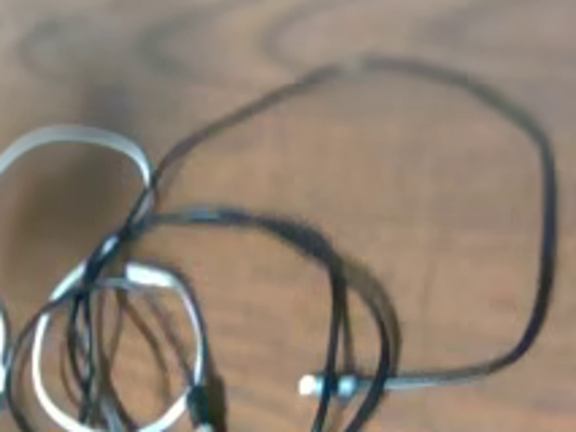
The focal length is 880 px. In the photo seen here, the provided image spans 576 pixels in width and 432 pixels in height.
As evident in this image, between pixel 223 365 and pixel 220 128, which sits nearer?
pixel 223 365

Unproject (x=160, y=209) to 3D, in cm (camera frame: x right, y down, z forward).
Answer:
(-7.9, -0.4, 53.5)

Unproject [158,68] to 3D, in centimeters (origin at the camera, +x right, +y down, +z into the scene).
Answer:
(-8.8, -9.8, 58.2)

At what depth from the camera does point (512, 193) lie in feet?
1.516

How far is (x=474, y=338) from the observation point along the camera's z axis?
43.9cm

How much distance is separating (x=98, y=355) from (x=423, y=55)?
0.252 metres

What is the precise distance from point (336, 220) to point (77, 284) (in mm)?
166

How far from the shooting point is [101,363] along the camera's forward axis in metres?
0.507

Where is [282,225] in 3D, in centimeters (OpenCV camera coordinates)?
(-0.5, 0.5, 50.0)

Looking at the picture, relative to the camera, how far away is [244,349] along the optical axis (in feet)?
1.570

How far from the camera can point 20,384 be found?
521mm

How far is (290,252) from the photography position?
0.492 meters

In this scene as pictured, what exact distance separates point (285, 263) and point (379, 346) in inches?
2.81

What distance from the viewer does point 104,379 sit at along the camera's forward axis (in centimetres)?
50.1

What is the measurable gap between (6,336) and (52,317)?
3.6cm

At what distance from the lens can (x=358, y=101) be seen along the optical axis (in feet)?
1.692

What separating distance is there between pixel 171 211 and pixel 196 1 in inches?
6.13

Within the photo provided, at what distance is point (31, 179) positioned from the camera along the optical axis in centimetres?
58.6

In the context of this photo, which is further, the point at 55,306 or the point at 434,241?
the point at 55,306

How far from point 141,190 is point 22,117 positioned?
131mm
